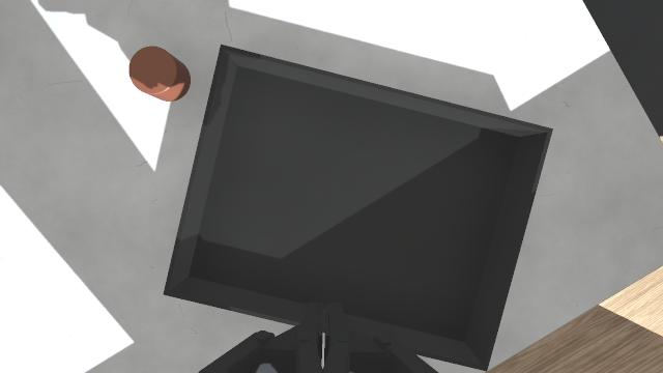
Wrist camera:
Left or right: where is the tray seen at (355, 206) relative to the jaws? Right
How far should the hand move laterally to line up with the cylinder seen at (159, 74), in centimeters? Left by 11.5 centimeters
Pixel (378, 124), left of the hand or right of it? Right
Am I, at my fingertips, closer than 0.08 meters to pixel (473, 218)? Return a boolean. False
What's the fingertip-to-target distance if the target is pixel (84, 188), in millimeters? 225 millimeters
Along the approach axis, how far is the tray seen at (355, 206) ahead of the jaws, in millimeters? 122 millimeters
